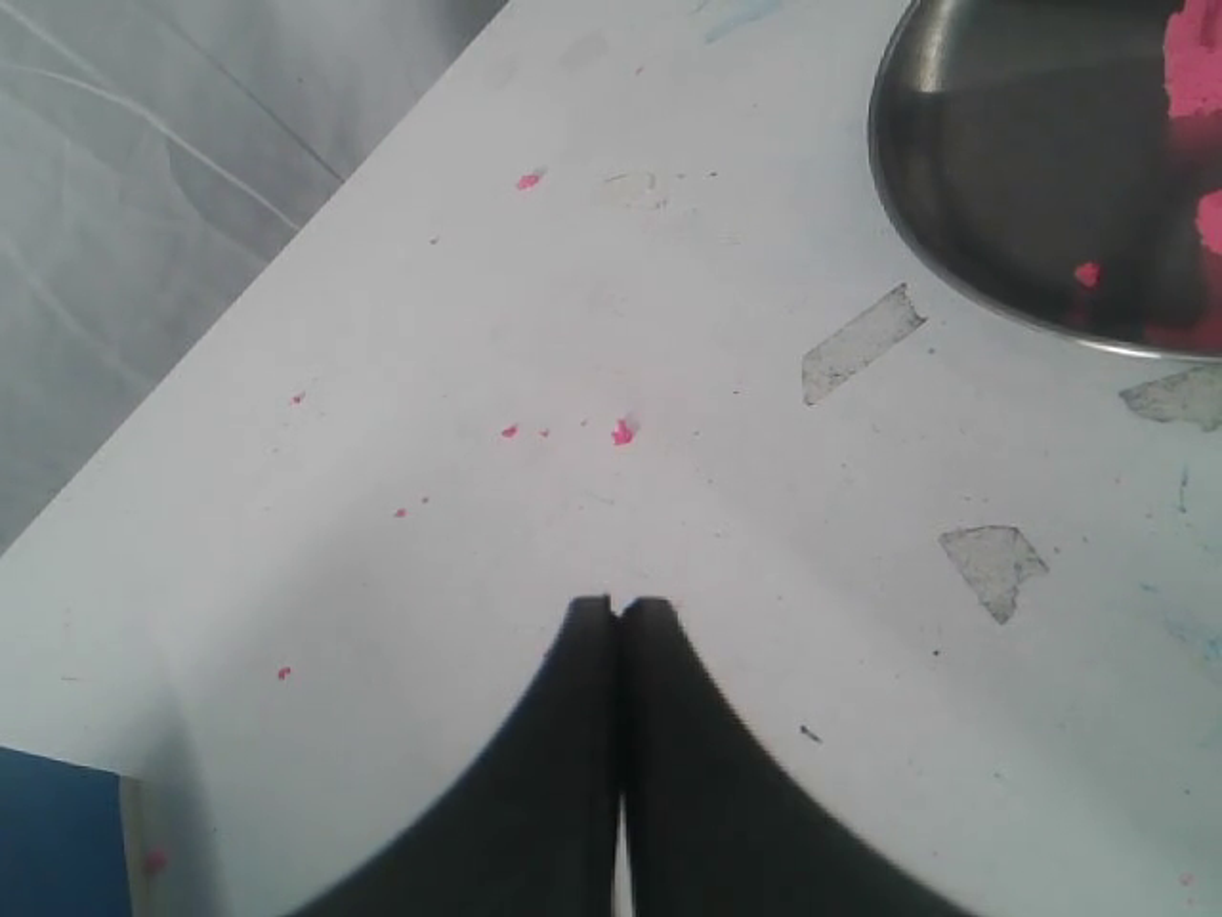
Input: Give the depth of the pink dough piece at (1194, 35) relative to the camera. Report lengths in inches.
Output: 12.7
